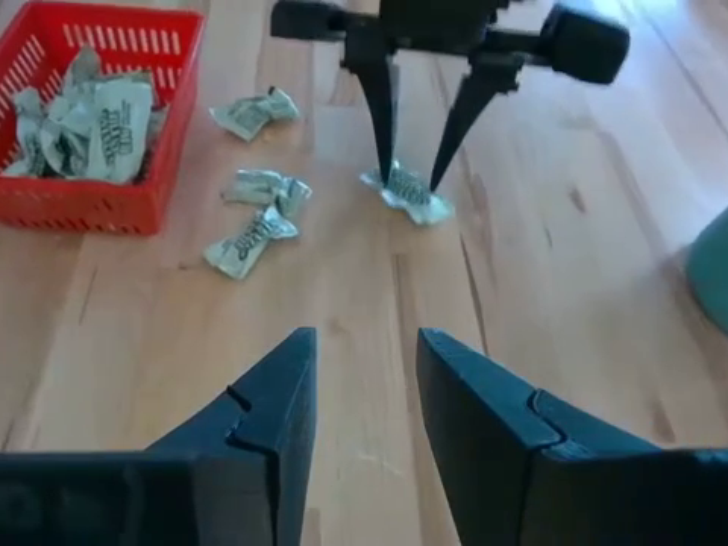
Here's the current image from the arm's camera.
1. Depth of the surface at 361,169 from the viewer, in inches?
12.8 inches
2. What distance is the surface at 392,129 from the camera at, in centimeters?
29.7 centimeters
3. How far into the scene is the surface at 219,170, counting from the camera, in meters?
0.310 meters
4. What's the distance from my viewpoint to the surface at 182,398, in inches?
9.1 inches
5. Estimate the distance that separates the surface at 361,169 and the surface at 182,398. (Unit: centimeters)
18.0 centimeters
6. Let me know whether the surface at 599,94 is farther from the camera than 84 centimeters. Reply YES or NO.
NO
